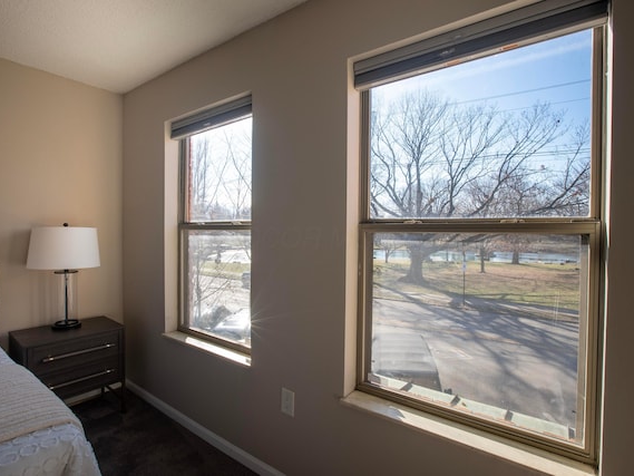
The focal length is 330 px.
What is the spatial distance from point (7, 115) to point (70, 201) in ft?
2.20

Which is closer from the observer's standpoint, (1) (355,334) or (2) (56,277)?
(1) (355,334)

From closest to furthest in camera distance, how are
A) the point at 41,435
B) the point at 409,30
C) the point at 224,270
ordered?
the point at 41,435 → the point at 409,30 → the point at 224,270

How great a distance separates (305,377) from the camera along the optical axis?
1.64 metres

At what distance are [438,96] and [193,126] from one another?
1607mm

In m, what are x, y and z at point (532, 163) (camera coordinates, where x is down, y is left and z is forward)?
(-0.28, -0.80, 1.23)

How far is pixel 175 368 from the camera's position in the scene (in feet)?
7.70

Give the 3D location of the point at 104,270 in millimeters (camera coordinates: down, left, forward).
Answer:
(273, 1796, 2743)

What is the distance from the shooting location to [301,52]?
65.0 inches

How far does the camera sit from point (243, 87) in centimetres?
191

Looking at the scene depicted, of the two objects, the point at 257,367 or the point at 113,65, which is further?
the point at 113,65

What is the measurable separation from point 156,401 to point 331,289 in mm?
1901

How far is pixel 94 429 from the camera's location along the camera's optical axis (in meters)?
2.20

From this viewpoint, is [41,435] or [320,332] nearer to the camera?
[41,435]

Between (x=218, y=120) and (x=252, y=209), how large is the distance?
0.68 m

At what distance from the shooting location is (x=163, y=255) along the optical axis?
2435mm

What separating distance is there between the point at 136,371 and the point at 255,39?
2.66 meters

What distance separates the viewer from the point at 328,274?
1.56 metres

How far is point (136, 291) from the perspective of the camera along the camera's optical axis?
271 cm

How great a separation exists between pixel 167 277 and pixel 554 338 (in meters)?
2.34

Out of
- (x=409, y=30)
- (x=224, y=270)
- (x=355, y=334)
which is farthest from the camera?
(x=224, y=270)

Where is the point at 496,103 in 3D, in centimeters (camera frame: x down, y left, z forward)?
(-53, -71, 130)

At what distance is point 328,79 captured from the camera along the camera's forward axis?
155 cm
